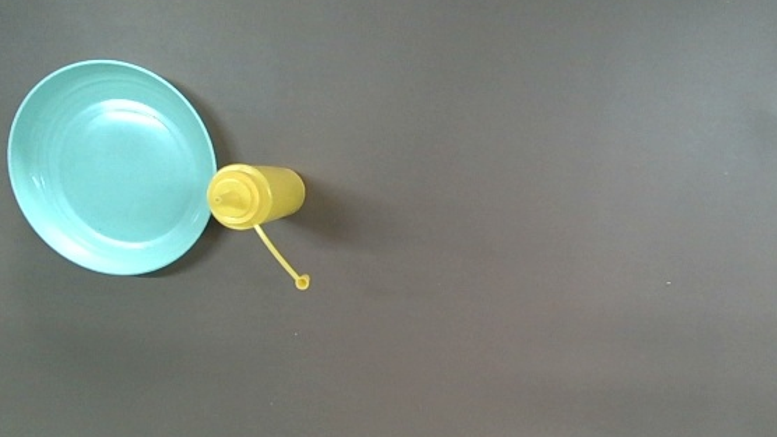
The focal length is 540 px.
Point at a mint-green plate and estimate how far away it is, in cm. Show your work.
Position in the image: (111, 154)
Endpoints: (95, 270), (126, 63)
Apparent size = sqrt((126 - 95)^2 + (270 - 63)^2) = 209 px
Actual size ≈ 19.8 cm
Distance from the camera = focal length * actual size / apparent size = 540 * 19.8 / 209 = 51.2 cm
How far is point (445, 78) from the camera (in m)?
0.507
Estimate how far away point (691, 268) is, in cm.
53.7
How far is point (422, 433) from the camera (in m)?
0.576
